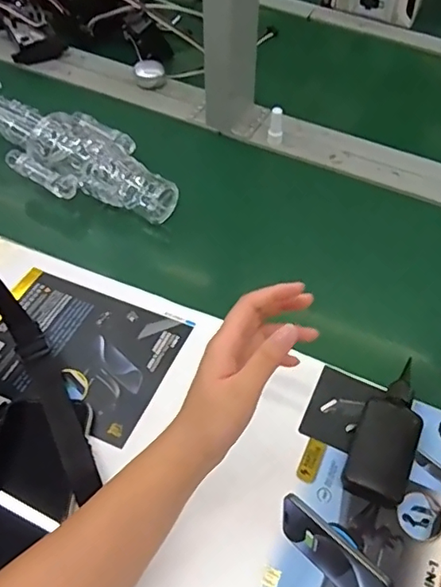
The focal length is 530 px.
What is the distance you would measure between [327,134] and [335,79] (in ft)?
1.89

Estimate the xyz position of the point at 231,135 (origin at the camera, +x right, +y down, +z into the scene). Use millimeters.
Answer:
(22, -219, 774)

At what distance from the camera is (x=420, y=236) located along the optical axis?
2.969 ft

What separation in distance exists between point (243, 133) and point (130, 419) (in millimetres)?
454

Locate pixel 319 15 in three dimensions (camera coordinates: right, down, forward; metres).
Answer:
(0.189, -0.497, 0.990)

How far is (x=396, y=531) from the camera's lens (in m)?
0.42

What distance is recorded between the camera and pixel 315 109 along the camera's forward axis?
136.0 centimetres

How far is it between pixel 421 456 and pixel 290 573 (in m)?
0.16

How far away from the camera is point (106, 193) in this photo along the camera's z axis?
0.65 meters

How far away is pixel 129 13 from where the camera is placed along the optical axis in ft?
2.93

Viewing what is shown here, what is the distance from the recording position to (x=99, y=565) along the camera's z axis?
0.34 metres

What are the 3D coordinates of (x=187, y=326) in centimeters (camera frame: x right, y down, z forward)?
(-3.1, 3.8, 55.0)

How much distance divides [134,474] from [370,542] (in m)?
0.21

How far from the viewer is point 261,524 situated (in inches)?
16.87

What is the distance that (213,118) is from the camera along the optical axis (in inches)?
29.95

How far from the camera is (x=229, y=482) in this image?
0.45m
